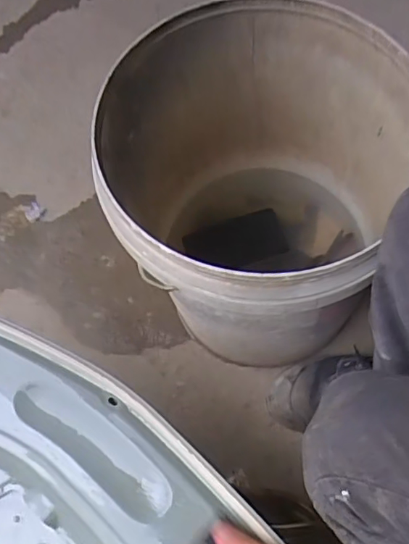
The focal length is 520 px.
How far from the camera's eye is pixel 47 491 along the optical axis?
0.477 metres

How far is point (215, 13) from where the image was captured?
21.46 inches

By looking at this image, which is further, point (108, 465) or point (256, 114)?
point (256, 114)

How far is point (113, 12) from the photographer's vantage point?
1089 millimetres

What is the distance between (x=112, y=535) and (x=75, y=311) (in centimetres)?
41.1

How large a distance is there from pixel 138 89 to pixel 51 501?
1.333ft

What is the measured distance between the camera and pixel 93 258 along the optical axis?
849 mm

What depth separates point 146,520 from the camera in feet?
1.462

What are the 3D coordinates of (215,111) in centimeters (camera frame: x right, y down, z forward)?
(1.6, -18.8, 63.1)

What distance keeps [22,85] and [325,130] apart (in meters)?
0.616

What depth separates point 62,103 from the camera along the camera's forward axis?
1.003 m

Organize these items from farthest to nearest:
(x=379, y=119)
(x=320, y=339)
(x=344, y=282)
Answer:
(x=320, y=339), (x=379, y=119), (x=344, y=282)

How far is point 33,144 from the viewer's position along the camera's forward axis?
38.48 inches

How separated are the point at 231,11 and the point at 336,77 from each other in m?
0.130

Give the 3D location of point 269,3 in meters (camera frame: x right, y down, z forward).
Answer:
(0.067, -0.268, 0.540)

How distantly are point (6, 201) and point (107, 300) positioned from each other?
257 mm

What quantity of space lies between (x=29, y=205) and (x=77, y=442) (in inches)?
21.47

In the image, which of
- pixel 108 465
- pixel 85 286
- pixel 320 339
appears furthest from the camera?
pixel 85 286

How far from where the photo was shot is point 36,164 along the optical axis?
38.00 inches

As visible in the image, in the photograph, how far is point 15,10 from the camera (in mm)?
1162

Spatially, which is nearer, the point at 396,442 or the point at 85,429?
the point at 396,442

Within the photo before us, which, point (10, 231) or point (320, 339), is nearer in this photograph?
point (320, 339)

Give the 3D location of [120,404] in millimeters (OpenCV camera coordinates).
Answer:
(-76, 122, 479)
